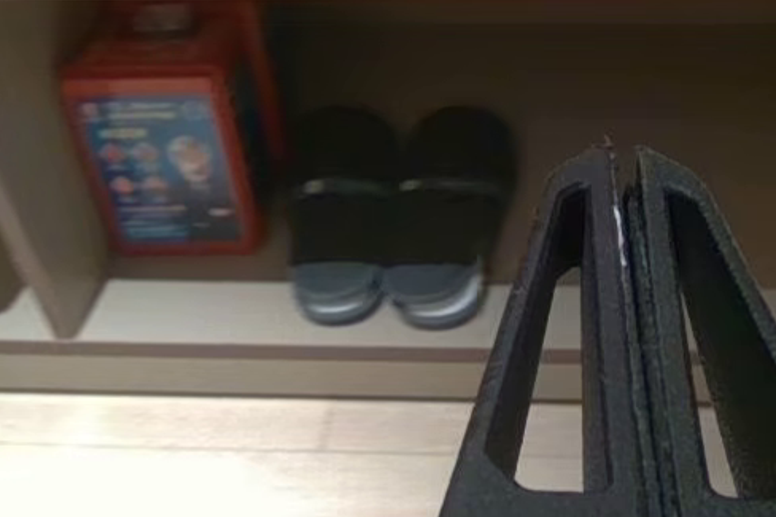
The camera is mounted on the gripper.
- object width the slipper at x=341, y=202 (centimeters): 9.6
